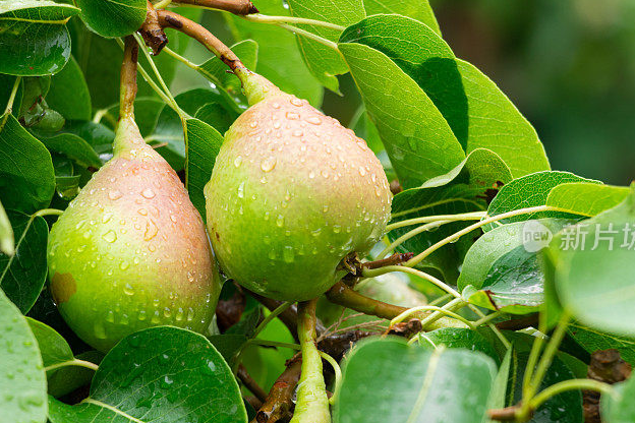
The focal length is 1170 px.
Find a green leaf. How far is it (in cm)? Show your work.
Position in the image: (160, 401)
Endpoints: (50, 407), (239, 395)
Apparent size = √((239 - 50)² + (407 - 395)²) = 189 px
Physical size ≈ 5.8 cm
Distance from the camera = focal length × physical size / apparent size = 1170 × 5.8 / 189 = 35.9 cm
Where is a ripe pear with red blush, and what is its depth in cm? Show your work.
Position in the image: (131, 249)
Endpoints: (129, 333), (131, 117)
Apparent size = √((131 - 129)² + (333 - 117)²) = 216 px
Physical size ≈ 7.1 cm
Distance from the camera = focal length × physical size / apparent size = 1170 × 7.1 / 216 = 38.5 cm
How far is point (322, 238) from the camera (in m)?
0.374
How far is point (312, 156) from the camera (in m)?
0.376
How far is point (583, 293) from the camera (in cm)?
29.6
